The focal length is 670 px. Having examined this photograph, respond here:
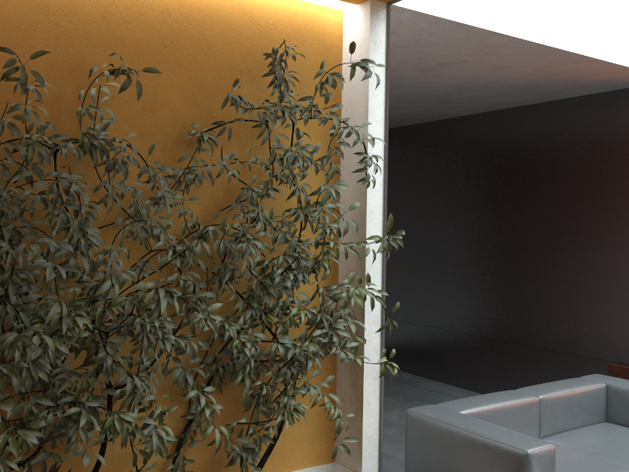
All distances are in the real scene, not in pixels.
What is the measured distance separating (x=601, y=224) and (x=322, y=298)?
3587 millimetres

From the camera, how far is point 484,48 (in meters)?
4.58

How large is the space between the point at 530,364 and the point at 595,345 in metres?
0.77

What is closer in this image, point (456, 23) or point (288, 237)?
point (288, 237)

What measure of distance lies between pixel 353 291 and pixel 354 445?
3.12ft

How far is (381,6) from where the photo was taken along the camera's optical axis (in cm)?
367

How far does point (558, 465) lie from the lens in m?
3.89

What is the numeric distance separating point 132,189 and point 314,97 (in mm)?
1284

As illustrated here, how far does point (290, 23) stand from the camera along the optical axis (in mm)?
3633

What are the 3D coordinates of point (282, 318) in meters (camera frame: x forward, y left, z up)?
(3.34, 0.16, -0.41)

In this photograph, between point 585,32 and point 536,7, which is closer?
point 536,7

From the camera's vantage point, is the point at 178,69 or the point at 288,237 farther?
the point at 288,237

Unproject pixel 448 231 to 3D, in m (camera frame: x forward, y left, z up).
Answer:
(7.53, -1.51, 0.05)

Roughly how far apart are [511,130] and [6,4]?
17.0ft

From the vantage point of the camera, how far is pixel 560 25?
14.9ft

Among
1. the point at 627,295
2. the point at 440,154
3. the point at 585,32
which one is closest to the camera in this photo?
the point at 585,32

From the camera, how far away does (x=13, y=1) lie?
286 cm

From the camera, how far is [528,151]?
6.62m

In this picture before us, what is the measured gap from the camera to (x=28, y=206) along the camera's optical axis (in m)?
2.91

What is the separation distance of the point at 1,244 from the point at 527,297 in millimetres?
5302

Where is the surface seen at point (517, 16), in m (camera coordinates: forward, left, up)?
(4.30, -1.31, 1.42)

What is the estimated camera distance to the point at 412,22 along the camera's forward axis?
4.02 metres

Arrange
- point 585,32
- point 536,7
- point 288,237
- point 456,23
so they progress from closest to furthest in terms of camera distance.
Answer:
point 288,237
point 456,23
point 536,7
point 585,32
